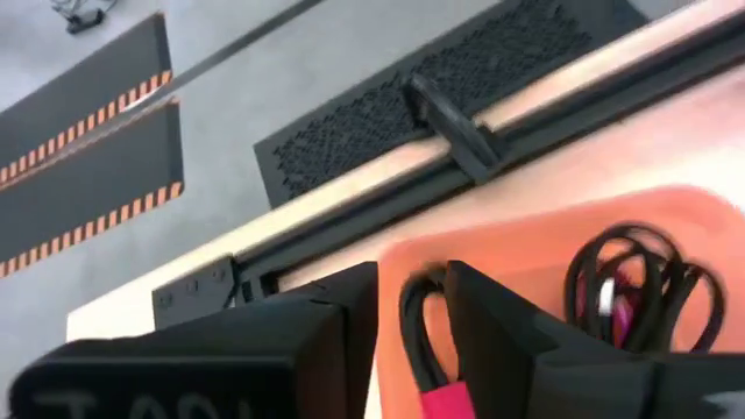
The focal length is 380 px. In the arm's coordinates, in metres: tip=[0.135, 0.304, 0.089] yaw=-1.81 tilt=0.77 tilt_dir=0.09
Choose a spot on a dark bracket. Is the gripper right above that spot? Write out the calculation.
Dark bracket: pixel (710, 52)
Going straight down, the gripper lands at: (453, 313)
Error right in the image ≈ 0.139 m
Error up in the image ≈ 0.120 m
Image right, in the arm's axes = (cos(yaw), sin(yaw)) = (cos(-1.81), sin(-1.81)) = (-0.237, -0.972)
Image up, in the arm's axes = (-sin(yaw), cos(yaw)) = (0.972, -0.237)
Move = error right × image right + error up × image up = 0.139 × (-0.237, -0.972) + 0.120 × (0.972, -0.237) = (0.084, -0.164) m
Goal = tip + move = (0.135, 0.304) + (0.084, -0.164) = (0.219, 0.140) m
Length of the move = √(0.084² + (-0.164)²) = 0.184 m
Lined up (within 0.02 m)? 0.184 ≥ 0.02, so no
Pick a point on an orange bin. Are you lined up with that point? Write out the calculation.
Orange bin: pixel (520, 250)
Going straight down, the gripper lands at: (453, 313)
Error right in the image ≈ 0.037 m
Error up in the image ≈ 0.031 m
Image right, in the arm's axes = (cos(yaw), sin(yaw)) = (cos(-1.81), sin(-1.81)) = (-0.237, -0.972)
Image up, in the arm's axes = (-sin(yaw), cos(yaw)) = (0.972, -0.237)
Move = error right × image right + error up × image up = 0.037 × (-0.237, -0.972) + 0.031 × (0.972, -0.237) = (0.021, -0.043) m
Goal = tip + move = (0.135, 0.304) + (0.021, -0.043) = (0.156, 0.261) m
Length of the move = √(0.021² + (-0.043)²) = 0.048 m
Lined up (within 0.02 m)? 0.048 ≥ 0.02, so no
